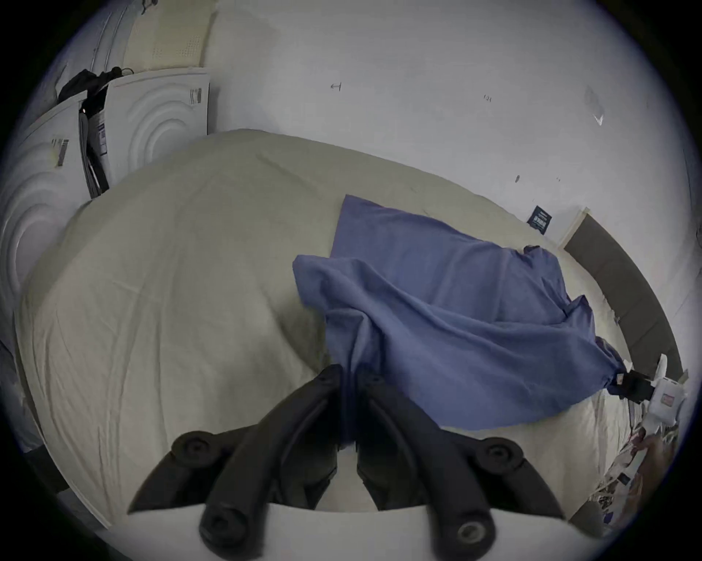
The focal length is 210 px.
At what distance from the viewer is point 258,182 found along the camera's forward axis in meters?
0.33

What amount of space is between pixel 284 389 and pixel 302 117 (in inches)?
40.69

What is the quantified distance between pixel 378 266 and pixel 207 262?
19.3 cm

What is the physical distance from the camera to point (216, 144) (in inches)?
19.56

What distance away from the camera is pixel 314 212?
296mm

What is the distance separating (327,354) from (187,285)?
0.15 m

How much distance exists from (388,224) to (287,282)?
0.18m

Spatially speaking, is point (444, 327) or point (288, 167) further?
point (288, 167)

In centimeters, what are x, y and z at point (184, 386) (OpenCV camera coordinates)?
(-12.7, 8.0, 11.0)

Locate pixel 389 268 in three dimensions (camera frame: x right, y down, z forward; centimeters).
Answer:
(4.4, -1.5, 23.9)

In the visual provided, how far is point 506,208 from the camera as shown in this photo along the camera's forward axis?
88.0 centimetres

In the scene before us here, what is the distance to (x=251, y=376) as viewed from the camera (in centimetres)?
13.4

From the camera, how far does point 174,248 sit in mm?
189

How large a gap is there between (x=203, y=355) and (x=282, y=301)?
86 millimetres

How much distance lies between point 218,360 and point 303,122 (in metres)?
1.00

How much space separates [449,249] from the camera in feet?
0.90

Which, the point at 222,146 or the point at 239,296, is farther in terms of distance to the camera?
the point at 222,146

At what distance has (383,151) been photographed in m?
0.81

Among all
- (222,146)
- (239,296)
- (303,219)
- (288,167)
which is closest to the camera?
(239,296)

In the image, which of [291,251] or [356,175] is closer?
[291,251]

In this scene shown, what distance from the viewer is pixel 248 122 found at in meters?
0.74

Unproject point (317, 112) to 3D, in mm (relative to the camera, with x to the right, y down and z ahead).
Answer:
(-149, -750, 715)

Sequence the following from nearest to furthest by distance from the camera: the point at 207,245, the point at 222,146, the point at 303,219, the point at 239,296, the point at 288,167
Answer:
the point at 239,296, the point at 207,245, the point at 303,219, the point at 288,167, the point at 222,146
